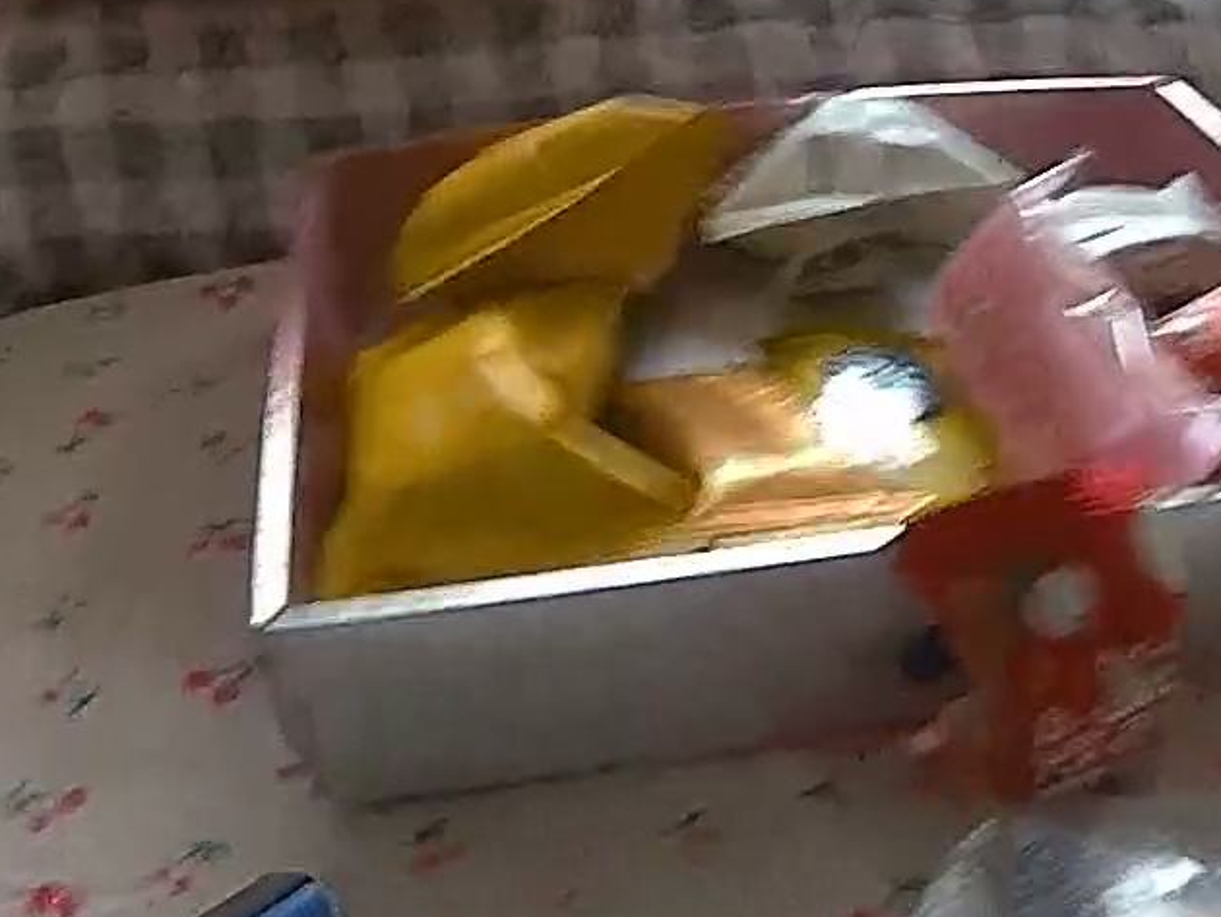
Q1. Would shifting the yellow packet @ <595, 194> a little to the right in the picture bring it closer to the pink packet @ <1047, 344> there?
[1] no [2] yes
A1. 2

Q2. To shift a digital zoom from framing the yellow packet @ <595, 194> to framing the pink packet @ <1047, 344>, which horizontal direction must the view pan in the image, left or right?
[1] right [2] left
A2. 1

